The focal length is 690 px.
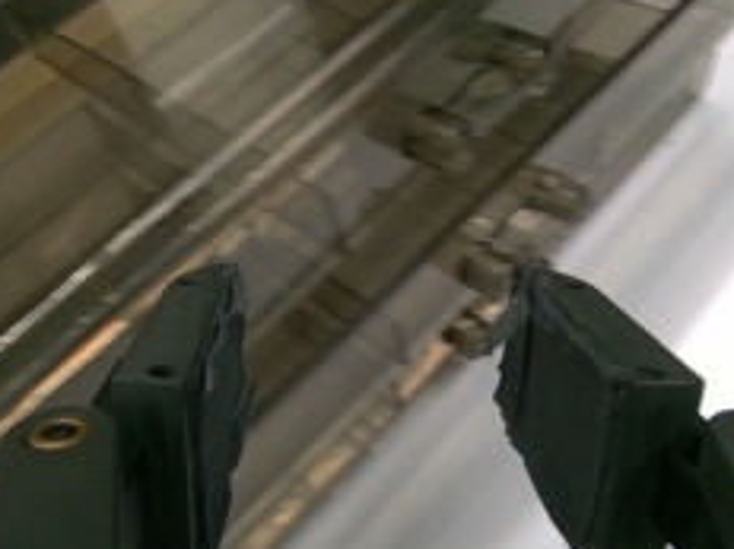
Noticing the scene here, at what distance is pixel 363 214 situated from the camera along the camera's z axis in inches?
5.18

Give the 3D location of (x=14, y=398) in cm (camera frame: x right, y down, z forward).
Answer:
(-4.8, 1.7, 8.9)

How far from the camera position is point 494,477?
17.5 centimetres

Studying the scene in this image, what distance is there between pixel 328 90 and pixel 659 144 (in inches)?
6.09

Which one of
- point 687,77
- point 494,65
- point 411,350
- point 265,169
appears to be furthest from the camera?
point 687,77

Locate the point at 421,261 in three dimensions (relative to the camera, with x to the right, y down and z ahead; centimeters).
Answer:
(1.1, -0.3, 15.1)

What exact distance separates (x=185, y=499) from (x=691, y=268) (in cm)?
17.4

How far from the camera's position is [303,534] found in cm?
17.4

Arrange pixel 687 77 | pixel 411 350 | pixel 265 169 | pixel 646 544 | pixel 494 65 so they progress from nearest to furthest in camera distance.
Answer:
pixel 646 544
pixel 265 169
pixel 494 65
pixel 411 350
pixel 687 77

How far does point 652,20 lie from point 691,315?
0.258 ft

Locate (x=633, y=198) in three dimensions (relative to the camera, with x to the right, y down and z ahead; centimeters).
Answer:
(8.2, -2.3, 22.1)

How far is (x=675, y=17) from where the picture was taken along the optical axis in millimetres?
190

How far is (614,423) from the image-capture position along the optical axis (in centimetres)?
7.5

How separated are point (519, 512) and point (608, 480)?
9.9 centimetres

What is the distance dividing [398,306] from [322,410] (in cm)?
2.9

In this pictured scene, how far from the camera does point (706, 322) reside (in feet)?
0.630

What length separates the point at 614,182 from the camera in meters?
0.221

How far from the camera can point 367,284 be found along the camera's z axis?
0.144 m

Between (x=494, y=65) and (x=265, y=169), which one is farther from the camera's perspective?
(x=494, y=65)

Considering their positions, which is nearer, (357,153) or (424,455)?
(357,153)

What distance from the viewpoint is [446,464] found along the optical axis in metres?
0.179

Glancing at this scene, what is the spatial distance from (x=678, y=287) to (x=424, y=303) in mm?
84
